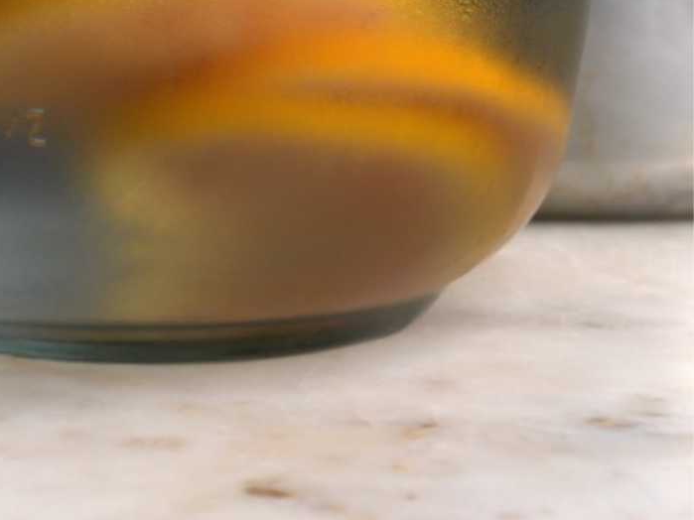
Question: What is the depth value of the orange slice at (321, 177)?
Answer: 52.6 cm.

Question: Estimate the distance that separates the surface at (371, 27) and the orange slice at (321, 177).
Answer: 2.7 cm.

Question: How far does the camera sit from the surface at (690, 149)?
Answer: 64.3 cm.

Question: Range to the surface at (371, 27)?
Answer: 52.5 cm.

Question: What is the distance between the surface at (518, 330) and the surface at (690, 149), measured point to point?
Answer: 7.5 cm.

